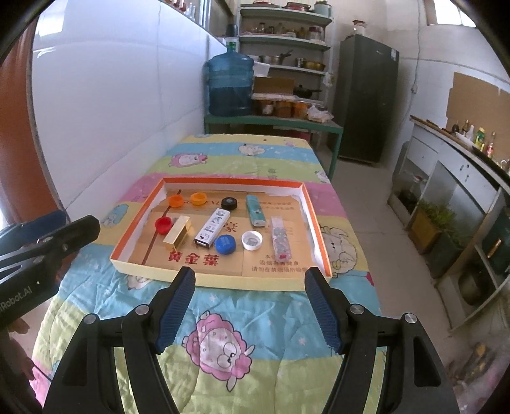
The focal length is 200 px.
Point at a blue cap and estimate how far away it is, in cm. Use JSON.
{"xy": [225, 243], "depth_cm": 27.8}
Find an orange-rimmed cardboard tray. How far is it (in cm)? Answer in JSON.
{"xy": [140, 253], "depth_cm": 27.0}
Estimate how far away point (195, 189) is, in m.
0.404
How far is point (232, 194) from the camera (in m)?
0.398
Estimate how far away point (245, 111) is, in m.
1.013
